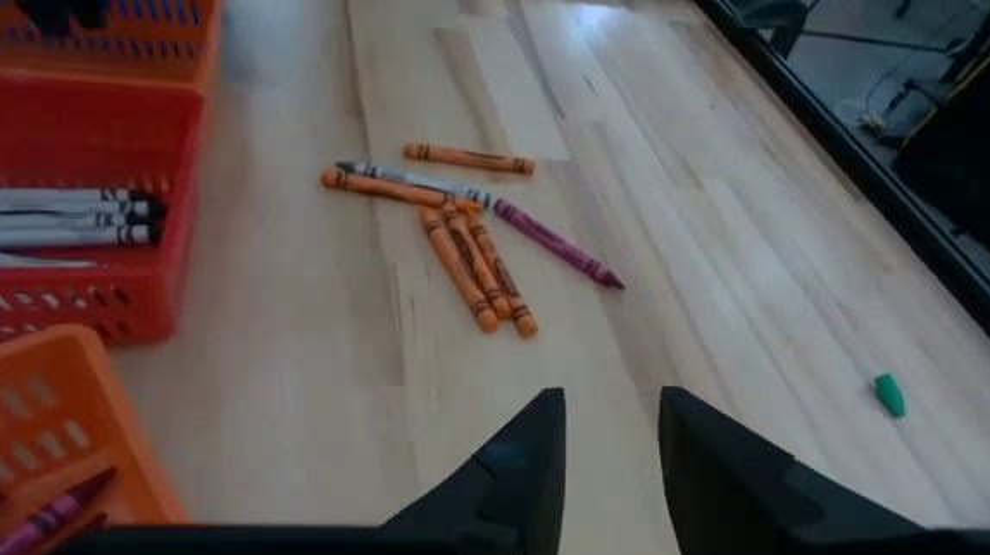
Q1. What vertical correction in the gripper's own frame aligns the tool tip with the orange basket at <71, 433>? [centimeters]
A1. Move 5 cm down.

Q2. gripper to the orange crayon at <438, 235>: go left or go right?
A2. It's left for the orange crayon at <438, 235>.

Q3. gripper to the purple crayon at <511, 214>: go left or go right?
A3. It's left for the purple crayon at <511, 214>.

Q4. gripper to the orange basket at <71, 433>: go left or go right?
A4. It's left for the orange basket at <71, 433>.

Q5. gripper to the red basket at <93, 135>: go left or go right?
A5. It's left for the red basket at <93, 135>.

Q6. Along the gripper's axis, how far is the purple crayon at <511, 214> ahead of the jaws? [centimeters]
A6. About 24 cm, forward only.

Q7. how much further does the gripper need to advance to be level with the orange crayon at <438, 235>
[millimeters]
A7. 206 mm or so.

